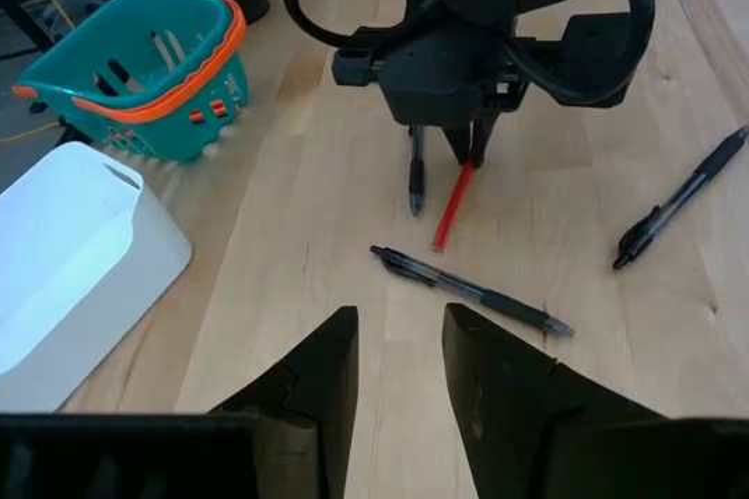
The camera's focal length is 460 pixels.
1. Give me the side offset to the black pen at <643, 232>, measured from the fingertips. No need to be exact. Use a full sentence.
Relative to the jaws, the side-to-side position of the black pen at <643, 232> is 17 centimeters right.
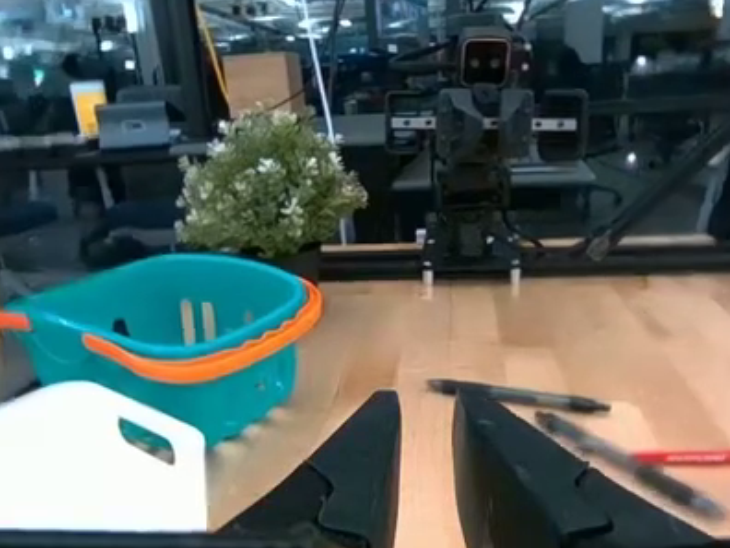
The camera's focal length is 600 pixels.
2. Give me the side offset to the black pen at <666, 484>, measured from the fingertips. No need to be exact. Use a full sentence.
Relative to the jaws, the side-to-side position of the black pen at <666, 484> is 16 centimeters right.
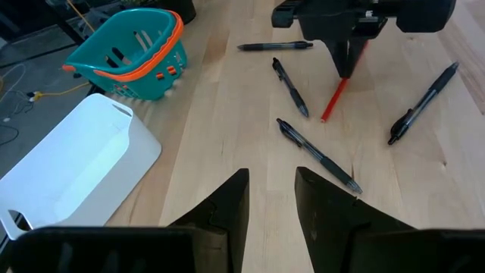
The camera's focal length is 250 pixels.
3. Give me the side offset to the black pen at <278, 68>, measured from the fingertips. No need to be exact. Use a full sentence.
Relative to the jaws, the side-to-side position of the black pen at <278, 68> is 4 centimeters right.
